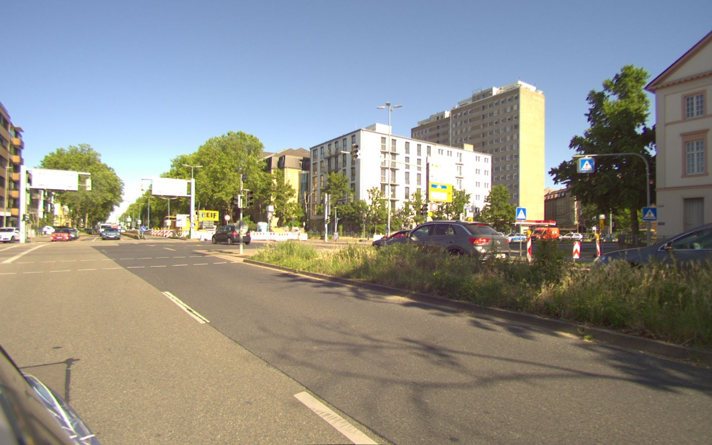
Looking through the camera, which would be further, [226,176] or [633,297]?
[226,176]

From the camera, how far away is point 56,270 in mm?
12781

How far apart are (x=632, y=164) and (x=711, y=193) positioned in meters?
6.39

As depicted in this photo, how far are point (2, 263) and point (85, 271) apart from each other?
20.3 ft

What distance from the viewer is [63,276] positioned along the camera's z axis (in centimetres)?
1117

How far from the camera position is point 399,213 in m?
68.0

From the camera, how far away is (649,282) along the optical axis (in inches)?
206

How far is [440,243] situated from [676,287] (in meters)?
6.00

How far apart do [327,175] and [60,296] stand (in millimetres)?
65436

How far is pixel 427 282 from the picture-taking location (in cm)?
734

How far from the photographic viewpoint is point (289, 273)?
1129 centimetres

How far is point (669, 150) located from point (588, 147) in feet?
20.9

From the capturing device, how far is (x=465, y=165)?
78668mm

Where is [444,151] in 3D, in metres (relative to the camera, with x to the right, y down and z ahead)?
(19.18, -13.72, 75.21)

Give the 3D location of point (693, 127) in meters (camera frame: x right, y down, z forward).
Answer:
(24.95, -6.66, 26.92)

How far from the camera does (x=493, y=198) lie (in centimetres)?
7459

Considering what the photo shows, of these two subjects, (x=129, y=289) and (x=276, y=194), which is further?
(x=276, y=194)

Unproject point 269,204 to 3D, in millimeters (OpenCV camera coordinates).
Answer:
(-14630, -2827, 66403)

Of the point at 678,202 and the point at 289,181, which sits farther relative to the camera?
the point at 289,181

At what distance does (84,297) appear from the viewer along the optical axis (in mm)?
7808

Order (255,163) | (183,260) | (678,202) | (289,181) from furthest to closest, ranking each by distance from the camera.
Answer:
(289,181), (255,163), (678,202), (183,260)

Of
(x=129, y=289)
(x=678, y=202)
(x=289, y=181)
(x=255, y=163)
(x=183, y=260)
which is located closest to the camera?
(x=129, y=289)

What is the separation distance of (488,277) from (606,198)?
35095mm
